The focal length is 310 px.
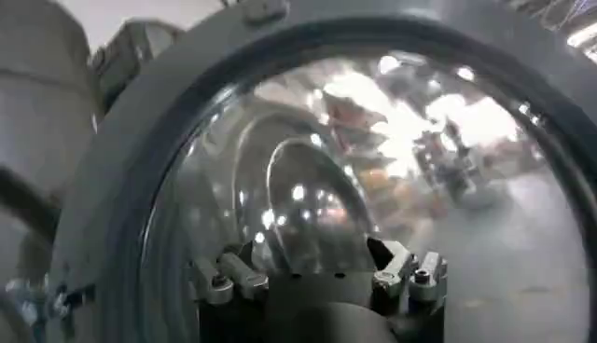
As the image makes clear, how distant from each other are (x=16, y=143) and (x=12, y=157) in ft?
0.083

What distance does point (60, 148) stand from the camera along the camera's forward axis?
13.86 inches

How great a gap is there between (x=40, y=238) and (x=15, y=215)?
0.028m

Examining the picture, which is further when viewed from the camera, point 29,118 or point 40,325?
point 29,118

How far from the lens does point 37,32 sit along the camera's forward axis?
0.387 metres

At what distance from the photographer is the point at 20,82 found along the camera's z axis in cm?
34.8

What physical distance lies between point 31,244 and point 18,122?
0.472 feet

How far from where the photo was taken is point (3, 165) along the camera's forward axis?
284 millimetres

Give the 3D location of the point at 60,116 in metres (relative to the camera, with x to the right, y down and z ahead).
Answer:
(-0.289, -0.072, 0.369)

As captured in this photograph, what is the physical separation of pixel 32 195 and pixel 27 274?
74mm

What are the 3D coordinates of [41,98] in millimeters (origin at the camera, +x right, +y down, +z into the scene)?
(-303, -91, 359)

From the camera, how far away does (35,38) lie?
383 millimetres

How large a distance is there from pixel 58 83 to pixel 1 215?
19.5 cm

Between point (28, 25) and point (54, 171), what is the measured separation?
20.4cm

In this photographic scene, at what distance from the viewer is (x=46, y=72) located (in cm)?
37.7

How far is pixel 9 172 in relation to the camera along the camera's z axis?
286 millimetres

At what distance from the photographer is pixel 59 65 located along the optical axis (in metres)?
0.394

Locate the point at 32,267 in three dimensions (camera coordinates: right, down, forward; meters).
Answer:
(-0.238, 0.081, 0.272)

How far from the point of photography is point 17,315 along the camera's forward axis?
0.259m
